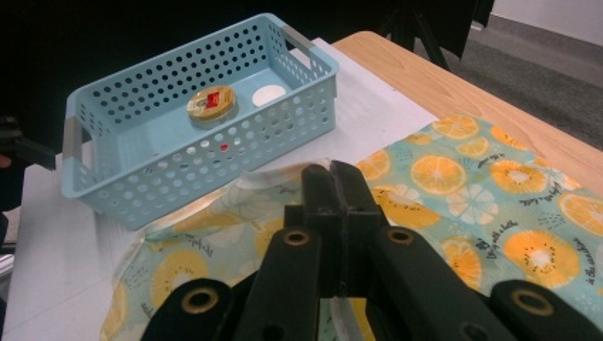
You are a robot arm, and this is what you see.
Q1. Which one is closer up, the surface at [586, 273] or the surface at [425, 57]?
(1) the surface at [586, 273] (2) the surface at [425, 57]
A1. 1

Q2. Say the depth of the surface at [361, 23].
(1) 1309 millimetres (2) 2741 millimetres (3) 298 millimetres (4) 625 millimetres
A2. 1

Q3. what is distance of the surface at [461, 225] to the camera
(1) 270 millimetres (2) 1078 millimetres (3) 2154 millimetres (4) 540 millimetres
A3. 1

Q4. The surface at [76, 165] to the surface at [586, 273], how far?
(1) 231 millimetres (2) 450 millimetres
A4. 2

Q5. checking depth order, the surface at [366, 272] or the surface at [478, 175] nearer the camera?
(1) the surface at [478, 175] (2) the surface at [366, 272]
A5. 2

